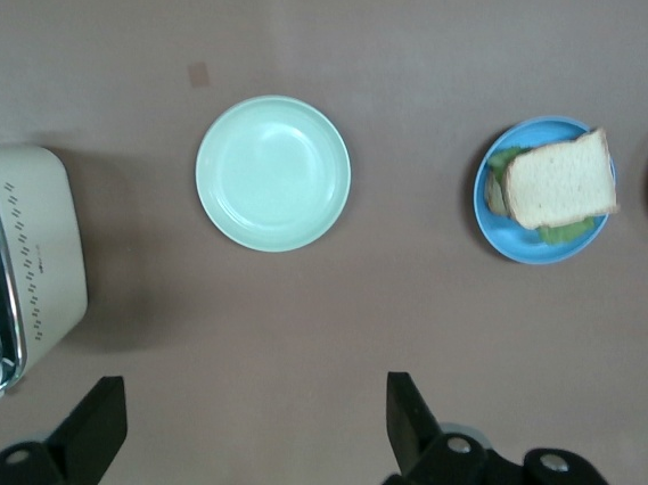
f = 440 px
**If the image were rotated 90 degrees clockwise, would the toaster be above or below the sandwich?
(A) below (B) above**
B

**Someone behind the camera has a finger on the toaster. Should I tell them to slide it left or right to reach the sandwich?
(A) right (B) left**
A

